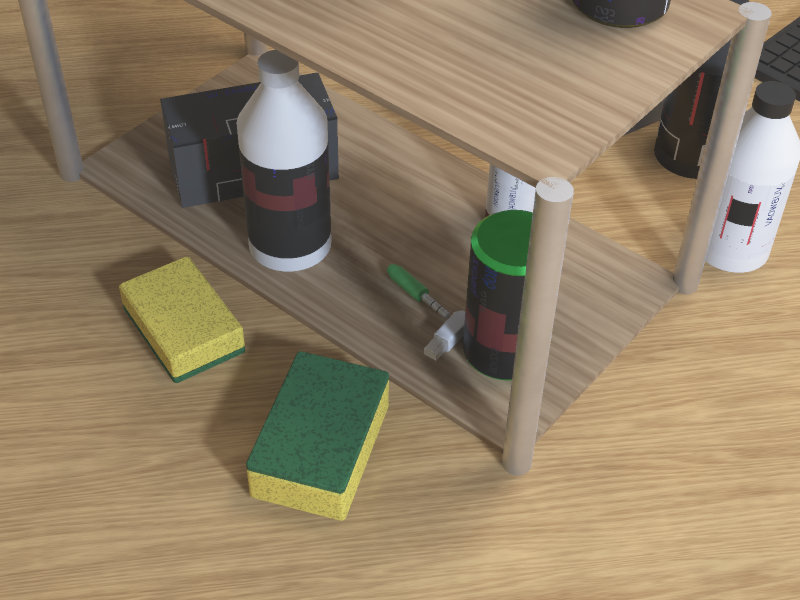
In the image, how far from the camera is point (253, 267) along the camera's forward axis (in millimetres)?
1043

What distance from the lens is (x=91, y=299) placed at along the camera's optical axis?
102.4 cm

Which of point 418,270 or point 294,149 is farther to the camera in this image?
point 418,270

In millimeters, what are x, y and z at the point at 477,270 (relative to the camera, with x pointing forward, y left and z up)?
(896, -55, 21)

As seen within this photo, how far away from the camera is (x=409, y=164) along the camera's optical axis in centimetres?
113.4

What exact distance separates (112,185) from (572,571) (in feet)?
1.730

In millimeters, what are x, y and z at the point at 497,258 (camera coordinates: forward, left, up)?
(881, -68, 29)

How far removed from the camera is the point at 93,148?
3.780ft

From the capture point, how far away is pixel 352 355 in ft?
3.236

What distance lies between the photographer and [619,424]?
3.102 ft

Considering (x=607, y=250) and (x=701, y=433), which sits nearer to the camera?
(x=701, y=433)

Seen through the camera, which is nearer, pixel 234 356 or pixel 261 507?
pixel 261 507

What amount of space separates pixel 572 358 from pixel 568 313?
0.047 m

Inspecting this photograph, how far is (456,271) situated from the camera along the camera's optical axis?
3.423ft

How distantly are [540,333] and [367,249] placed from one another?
0.290m

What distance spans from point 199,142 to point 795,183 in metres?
0.526

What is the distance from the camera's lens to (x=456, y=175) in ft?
3.691
